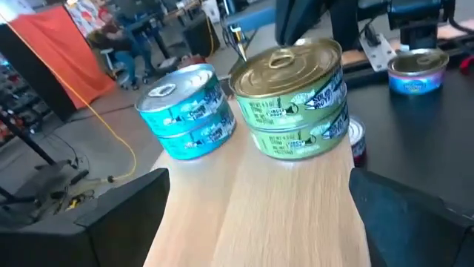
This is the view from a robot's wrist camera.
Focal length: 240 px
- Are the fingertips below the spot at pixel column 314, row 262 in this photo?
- Nope.
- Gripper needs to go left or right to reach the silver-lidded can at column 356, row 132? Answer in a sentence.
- The silver-lidded can at column 356, row 132 is positioned to the gripper's right.
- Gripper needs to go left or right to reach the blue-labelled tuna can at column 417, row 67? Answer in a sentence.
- The blue-labelled tuna can at column 417, row 67 is positioned to the gripper's right.
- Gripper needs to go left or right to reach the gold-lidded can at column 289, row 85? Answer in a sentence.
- The gold-lidded can at column 289, row 85 is positioned to the gripper's right.
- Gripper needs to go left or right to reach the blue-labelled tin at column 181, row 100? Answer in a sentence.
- The blue-labelled tin at column 181, row 100 is positioned to the gripper's left.
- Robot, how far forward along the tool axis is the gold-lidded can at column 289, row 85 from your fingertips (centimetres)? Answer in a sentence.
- Moving straight along its axis, the tool tip reaches the level of the gold-lidded can at column 289, row 85 after 6.6 cm.
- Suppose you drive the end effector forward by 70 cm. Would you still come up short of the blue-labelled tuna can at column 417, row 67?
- Nope.
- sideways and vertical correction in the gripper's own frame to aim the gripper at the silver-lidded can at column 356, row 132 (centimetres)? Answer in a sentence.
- In the gripper's own frame, pointing the fingers straight at the silver-lidded can at column 356, row 132 calls for a shift of 15.9 cm to the right and 5.8 cm down.
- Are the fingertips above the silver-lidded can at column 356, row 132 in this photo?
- Nope.
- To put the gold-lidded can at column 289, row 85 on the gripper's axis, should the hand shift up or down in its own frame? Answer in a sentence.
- For pointing at the gold-lidded can at column 289, row 85, the required vertical shift in the end effector's frame is up.
